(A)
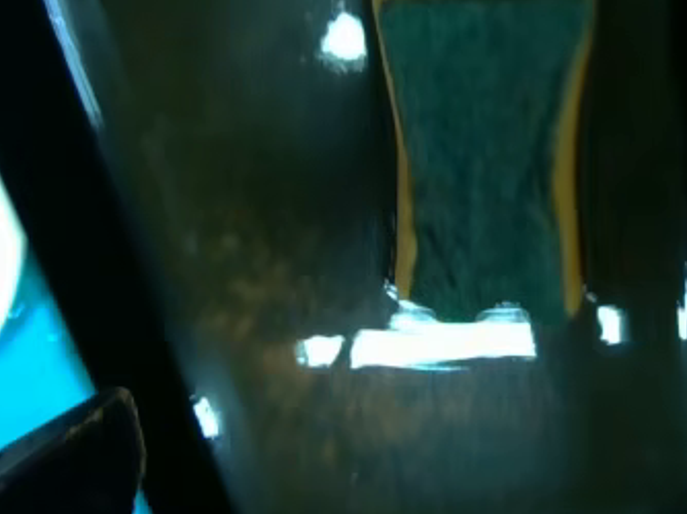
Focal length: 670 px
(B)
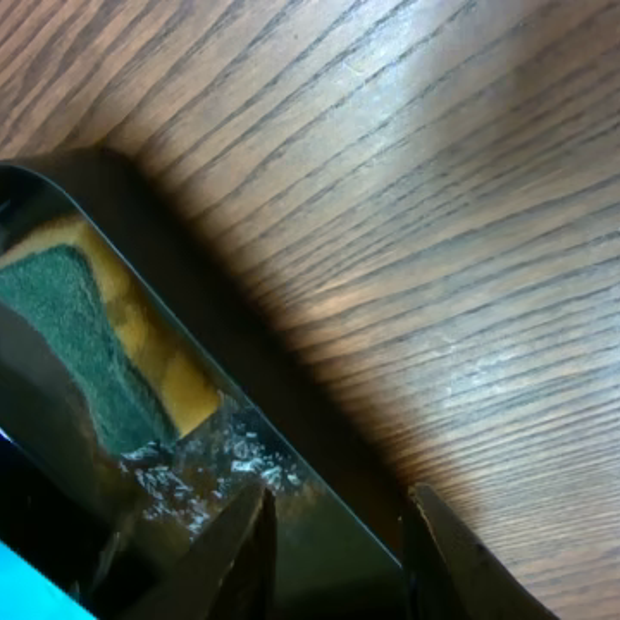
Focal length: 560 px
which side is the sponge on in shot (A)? Right
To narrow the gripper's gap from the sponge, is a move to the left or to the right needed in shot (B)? Left
